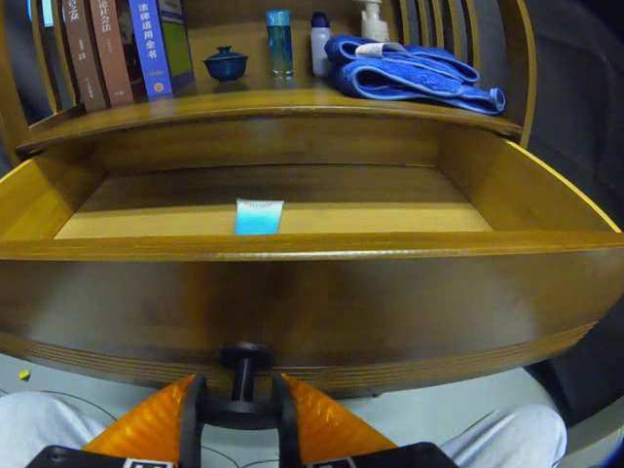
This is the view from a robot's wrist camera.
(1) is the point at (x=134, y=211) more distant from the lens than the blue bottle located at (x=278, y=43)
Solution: no
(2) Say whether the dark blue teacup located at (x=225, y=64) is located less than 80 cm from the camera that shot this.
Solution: yes
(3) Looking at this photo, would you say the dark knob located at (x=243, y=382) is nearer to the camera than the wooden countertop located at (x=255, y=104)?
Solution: yes
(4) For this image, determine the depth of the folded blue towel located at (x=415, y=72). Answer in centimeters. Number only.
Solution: 27.1
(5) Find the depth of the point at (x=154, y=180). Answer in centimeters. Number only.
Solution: 36.1
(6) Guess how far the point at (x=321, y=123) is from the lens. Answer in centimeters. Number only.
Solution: 36.5
